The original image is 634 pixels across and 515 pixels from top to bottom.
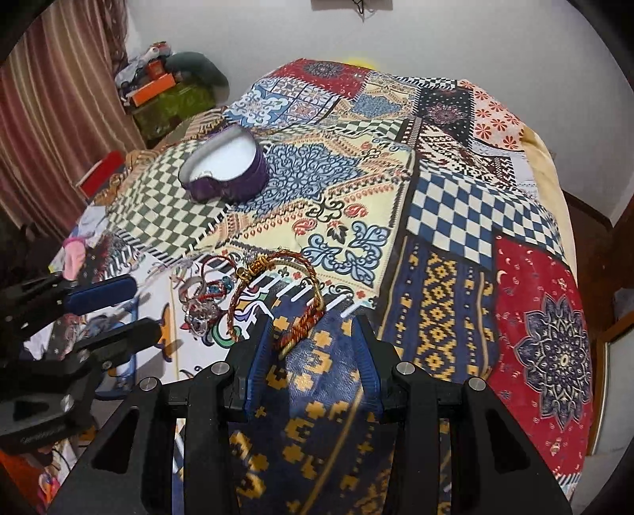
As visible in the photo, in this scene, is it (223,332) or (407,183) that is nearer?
(223,332)

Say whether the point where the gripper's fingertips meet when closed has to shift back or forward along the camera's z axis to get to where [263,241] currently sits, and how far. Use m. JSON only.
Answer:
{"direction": "forward", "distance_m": 0.035}

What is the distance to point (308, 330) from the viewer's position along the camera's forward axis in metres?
0.125

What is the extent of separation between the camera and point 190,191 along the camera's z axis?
0.241 m

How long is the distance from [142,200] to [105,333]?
0.231 meters

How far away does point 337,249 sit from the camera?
0.160 m

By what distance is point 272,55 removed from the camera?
1.057 metres

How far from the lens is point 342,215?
0.171 m

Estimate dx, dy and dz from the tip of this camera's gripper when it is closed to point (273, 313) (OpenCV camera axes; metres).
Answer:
(-0.021, -0.008, 0.006)

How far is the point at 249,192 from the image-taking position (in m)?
0.234

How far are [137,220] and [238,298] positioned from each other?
0.663 feet

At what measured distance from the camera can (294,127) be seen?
1.302 ft

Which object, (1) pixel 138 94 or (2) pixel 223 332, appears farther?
(1) pixel 138 94

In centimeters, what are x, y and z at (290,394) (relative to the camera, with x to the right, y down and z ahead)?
(-0.9, 6.3, 10.4)

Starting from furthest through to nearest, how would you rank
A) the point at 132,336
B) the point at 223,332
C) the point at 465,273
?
the point at 465,273
the point at 223,332
the point at 132,336

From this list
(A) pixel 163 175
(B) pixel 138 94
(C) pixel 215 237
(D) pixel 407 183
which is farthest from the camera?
(B) pixel 138 94

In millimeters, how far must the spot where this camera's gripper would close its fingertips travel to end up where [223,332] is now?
50

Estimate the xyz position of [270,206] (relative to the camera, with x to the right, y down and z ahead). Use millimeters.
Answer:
(-35, -52, 223)

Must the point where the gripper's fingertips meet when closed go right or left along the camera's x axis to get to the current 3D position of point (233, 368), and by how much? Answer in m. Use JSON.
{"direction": "left", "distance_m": 0.028}

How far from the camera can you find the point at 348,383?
0.106 metres

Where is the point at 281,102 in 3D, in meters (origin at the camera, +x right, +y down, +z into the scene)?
(-0.059, -0.348, 0.452)

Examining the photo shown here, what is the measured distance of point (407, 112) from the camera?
45.4cm

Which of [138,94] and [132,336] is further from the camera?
[138,94]

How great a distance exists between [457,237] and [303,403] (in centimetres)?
16.7

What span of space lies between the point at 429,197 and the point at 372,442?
0.601ft

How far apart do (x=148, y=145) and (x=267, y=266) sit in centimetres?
191.8

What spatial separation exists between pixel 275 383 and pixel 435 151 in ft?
1.114
